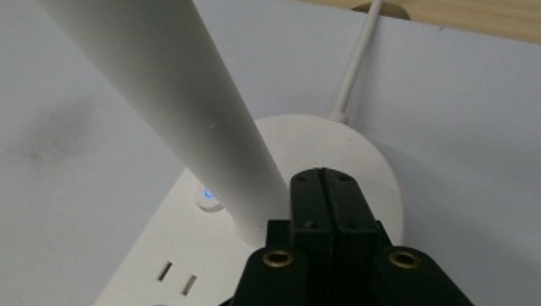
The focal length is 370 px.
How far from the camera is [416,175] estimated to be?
0.549ft

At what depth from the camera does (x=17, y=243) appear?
21.2 cm

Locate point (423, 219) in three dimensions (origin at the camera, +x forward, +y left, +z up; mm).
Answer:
(156, -66, -29)

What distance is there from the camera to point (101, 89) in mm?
265

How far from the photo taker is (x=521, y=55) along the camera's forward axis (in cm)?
18.4

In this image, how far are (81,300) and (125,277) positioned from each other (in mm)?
53

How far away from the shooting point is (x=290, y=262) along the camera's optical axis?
6.7 centimetres

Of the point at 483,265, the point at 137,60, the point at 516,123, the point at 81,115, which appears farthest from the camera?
the point at 81,115

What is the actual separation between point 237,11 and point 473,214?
0.670ft

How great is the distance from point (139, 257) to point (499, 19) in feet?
0.755

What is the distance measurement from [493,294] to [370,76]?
0.401 ft

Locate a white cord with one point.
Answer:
[362, 50]

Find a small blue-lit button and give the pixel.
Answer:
(208, 197)

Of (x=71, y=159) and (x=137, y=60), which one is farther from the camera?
(x=71, y=159)

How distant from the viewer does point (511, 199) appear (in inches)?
5.88

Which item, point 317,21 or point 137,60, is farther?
point 317,21

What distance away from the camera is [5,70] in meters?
0.317

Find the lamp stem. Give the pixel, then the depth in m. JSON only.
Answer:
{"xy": [177, 94], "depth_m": 0.074}

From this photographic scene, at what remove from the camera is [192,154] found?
0.090 meters

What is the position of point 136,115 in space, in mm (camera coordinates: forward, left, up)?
(241, 85, 24)
